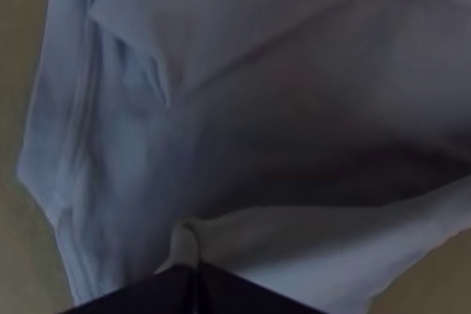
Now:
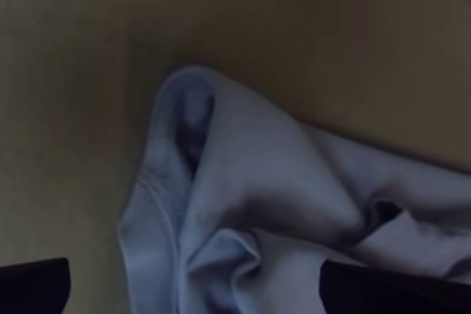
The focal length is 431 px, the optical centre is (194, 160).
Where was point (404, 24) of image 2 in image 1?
out of view
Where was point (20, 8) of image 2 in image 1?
out of view
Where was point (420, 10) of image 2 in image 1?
out of view
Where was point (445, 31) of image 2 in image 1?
out of view
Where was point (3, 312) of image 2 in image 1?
on the gripper
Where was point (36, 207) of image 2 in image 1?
out of view
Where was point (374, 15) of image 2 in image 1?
out of view
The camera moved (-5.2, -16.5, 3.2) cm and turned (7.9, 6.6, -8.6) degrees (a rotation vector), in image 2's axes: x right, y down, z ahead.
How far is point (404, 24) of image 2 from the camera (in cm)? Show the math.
In image 1: out of view, so can't triangulate
Depth by eye ≈ 28.6 cm
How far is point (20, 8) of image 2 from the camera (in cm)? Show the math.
In image 1: out of view, so can't triangulate
Depth by eye ≈ 16.2 cm
